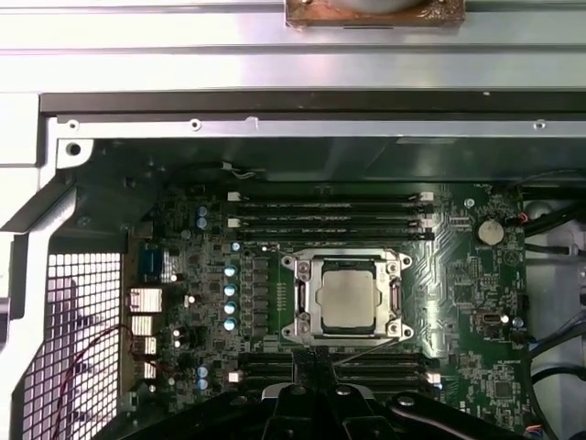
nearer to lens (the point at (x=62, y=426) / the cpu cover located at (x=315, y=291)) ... The point at (x=62, y=426)
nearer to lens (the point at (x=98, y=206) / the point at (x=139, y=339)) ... The point at (x=98, y=206)
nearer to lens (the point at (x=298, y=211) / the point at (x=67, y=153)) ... The point at (x=67, y=153)
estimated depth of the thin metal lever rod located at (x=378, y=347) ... 282 millimeters
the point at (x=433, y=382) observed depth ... 266 millimeters
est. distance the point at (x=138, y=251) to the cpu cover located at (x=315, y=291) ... 139 millimeters
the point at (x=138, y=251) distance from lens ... 277 millimeters
